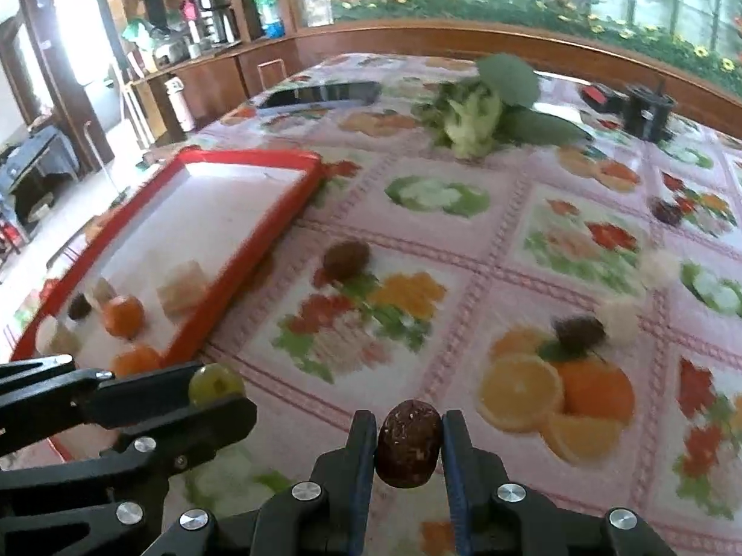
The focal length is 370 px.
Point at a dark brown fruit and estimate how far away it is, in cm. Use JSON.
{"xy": [410, 450], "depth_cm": 10.9}
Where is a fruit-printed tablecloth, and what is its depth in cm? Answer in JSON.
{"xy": [588, 238], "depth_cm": 24.3}
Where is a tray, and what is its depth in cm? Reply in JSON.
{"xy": [299, 163], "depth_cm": 29.2}
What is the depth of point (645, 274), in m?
0.211
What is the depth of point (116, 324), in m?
0.201
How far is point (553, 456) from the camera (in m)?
0.162
